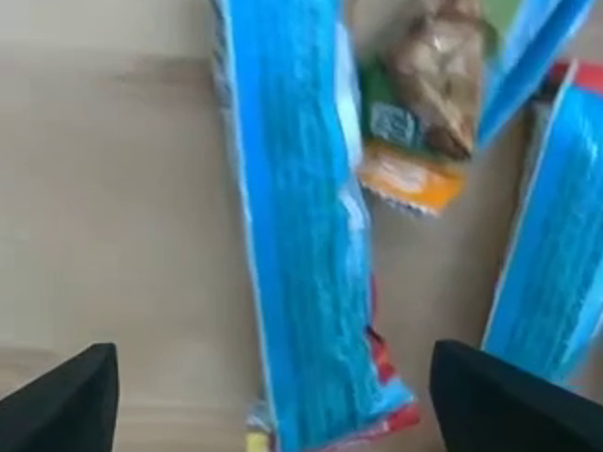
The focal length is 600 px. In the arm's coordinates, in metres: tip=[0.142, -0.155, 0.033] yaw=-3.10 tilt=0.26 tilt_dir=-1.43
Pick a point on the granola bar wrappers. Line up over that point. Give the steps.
Granola bar wrappers: at (303, 220)
Spot straight below the gripper: (285, 349)
Error right in the picture ≈ 0.003 m
Error up in the picture ≈ 0.027 m
Picture right, in the arm's axes = (cos(yaw), sin(yaw)) = (cos(-3.10), sin(-3.10)) = (-0.999, -0.042)
Picture up, in the arm's axes = (-sin(yaw), cos(yaw)) = (0.042, -0.999)
Move = error right × picture right + error up × picture up = 0.003 × (-0.999, -0.042) + 0.027 × (0.042, -0.999) = (-0.002, -0.027) m
New position = tip + move = (0.142, -0.155) + (-0.002, -0.027) = (0.140, -0.182) m
Length of the move = √((-0.002)² + (-0.027)²) = 0.027 m
Lined up before moving (within 0.02 m)? 0.027 ≥ 0.02, so no
